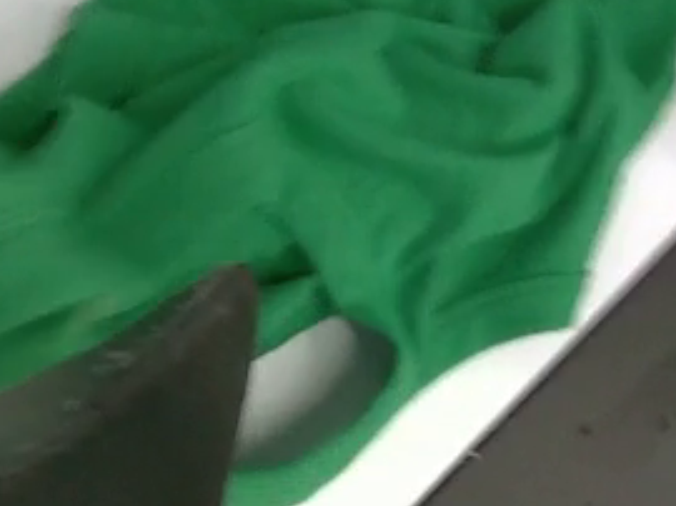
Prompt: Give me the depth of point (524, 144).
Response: 38.8 cm

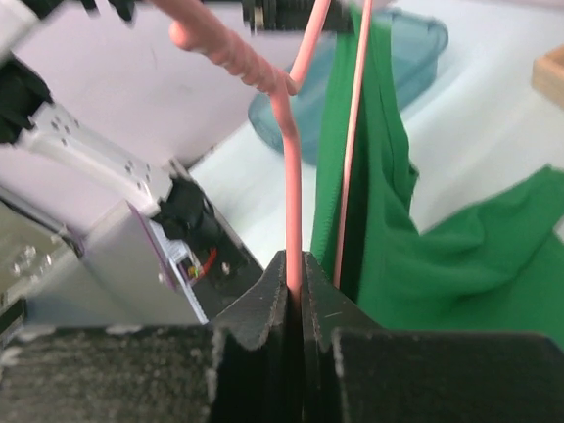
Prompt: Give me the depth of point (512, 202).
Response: 48.5 cm

